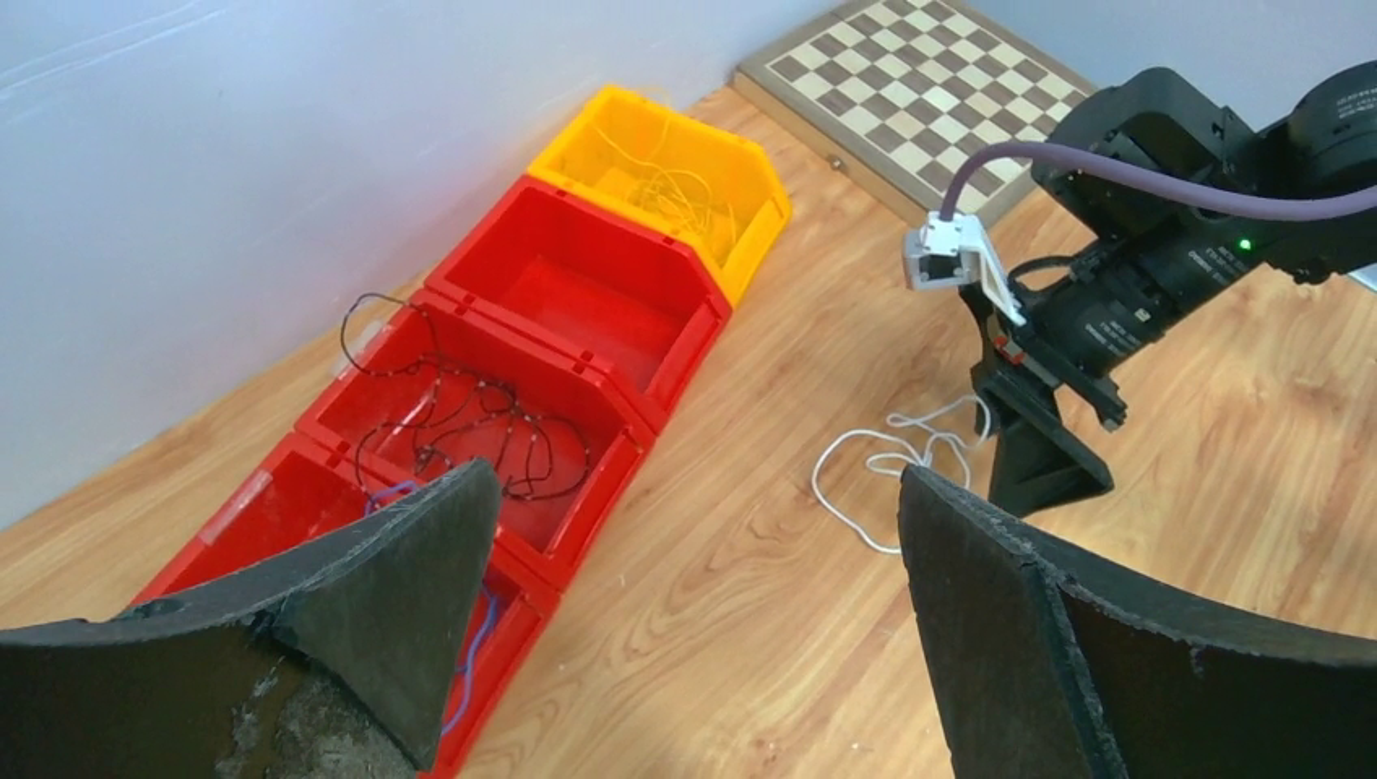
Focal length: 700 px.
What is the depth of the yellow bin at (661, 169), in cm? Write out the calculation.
Real size ≈ 18.3 cm
Edge pixels: (579, 117), (774, 243)
Apparent size = √((774 - 579)² + (243 - 117)²) = 232 px
Distance = focal length × real size / apparent size = 700 × 18.3 / 232 = 55.2 cm
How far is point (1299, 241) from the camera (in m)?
0.305
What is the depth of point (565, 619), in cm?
44.4
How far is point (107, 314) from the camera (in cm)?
39.7
